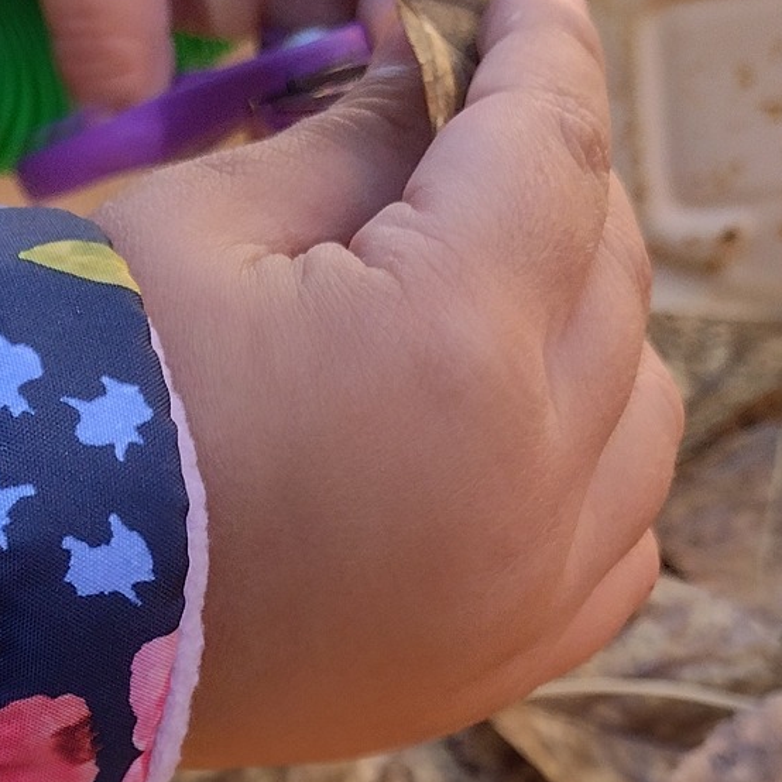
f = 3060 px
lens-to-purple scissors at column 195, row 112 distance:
34.3 centimeters
